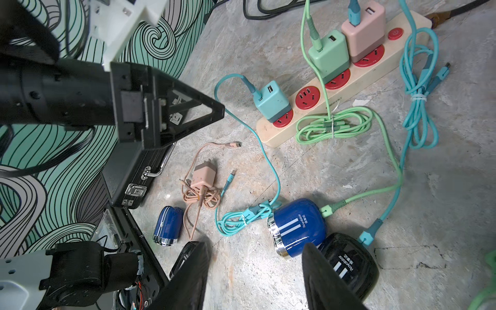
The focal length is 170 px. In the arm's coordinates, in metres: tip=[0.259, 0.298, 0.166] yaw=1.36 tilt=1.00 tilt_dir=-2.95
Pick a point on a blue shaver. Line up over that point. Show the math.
Blue shaver: pixel (298, 225)
Where the gripper would land: (320, 245)
Gap right in the image ≈ -0.017 m
Gap up in the image ≈ 0.020 m
Image right, in the arm's axes = (cos(yaw), sin(yaw)) = (cos(1.36), sin(1.36)) = (0.209, 0.978)
Image up, in the arm's axes = (-sin(yaw), cos(yaw)) = (-0.978, 0.209)
Move = gap right × image right + gap up × image up = -0.017 × (0.209, 0.978) + 0.020 × (-0.978, 0.209) = (-0.023, -0.012) m
Goal = tip + move = (0.259, 0.298) + (-0.023, -0.012) = (0.236, 0.286) m
Distance to move = √((-0.023)² + (-0.012)²) = 0.026 m
Lined up to begin with (within 0.02 m)? 0.026 ≥ 0.02, so no
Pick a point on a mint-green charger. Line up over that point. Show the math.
Mint-green charger: pixel (328, 52)
Where the gripper would land: (320, 245)
Gap right in the image ≈ 0.058 m
Gap up in the image ≈ 0.199 m
Image right, in the arm's axes = (cos(yaw), sin(yaw)) = (cos(1.36), sin(1.36)) = (0.209, 0.978)
Image up, in the arm's axes = (-sin(yaw), cos(yaw)) = (-0.978, 0.209)
Move = gap right × image right + gap up × image up = 0.058 × (0.209, 0.978) + 0.199 × (-0.978, 0.209) = (-0.183, 0.098) m
Goal = tip + move = (0.259, 0.298) + (-0.183, 0.098) = (0.076, 0.396) m
Distance to move = √((-0.183)² + 0.098²) = 0.208 m
Lined up to begin with (within 0.02 m)? 0.208 ≥ 0.02, so no
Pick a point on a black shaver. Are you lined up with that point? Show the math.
Black shaver: pixel (346, 266)
Where the gripper would land: (320, 245)
Gap right in the image ≈ 0.028 m
Gap up in the image ≈ -0.017 m
Image right, in the arm's axes = (cos(yaw), sin(yaw)) = (cos(1.36), sin(1.36)) = (0.209, 0.978)
Image up, in the arm's axes = (-sin(yaw), cos(yaw)) = (-0.978, 0.209)
Move = gap right × image right + gap up × image up = 0.028 × (0.209, 0.978) + (-0.017) × (-0.978, 0.209) = (0.022, 0.024) m
Goal = tip + move = (0.259, 0.298) + (0.022, 0.024) = (0.281, 0.322) m
Distance to move = √(0.022² + 0.024²) = 0.033 m
Lined up (within 0.02 m)? 0.033 ≥ 0.02, so no
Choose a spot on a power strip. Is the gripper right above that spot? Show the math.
Power strip: pixel (270, 132)
Where the gripper would land: (320, 245)
Gap right in the image ≈ -0.048 m
Gap up in the image ≈ 0.151 m
Image right, in the arm's axes = (cos(yaw), sin(yaw)) = (cos(1.36), sin(1.36)) = (0.209, 0.978)
Image up, in the arm's axes = (-sin(yaw), cos(yaw)) = (-0.978, 0.209)
Move = gap right × image right + gap up × image up = -0.048 × (0.209, 0.978) + 0.151 × (-0.978, 0.209) = (-0.158, -0.015) m
Goal = tip + move = (0.259, 0.298) + (-0.158, -0.015) = (0.101, 0.283) m
Distance to move = √((-0.158)² + (-0.015)²) = 0.159 m
Lined up (within 0.02 m)? 0.159 ≥ 0.02, so no
